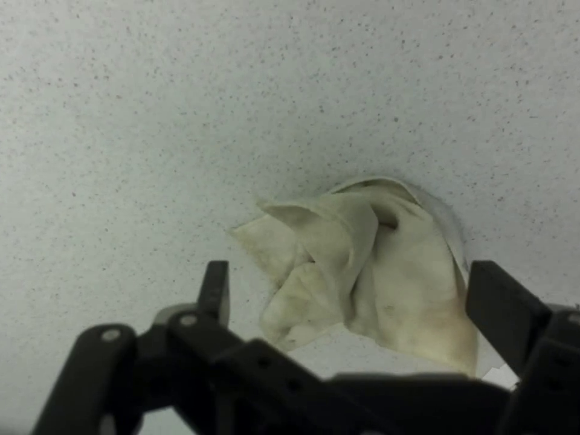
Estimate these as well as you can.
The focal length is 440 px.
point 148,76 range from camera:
273 millimeters
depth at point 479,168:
315 millimeters
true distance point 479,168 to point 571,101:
65 millimeters
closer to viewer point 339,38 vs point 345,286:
point 339,38
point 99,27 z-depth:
256 millimeters
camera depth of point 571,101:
293 millimeters
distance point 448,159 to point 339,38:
112 millimeters
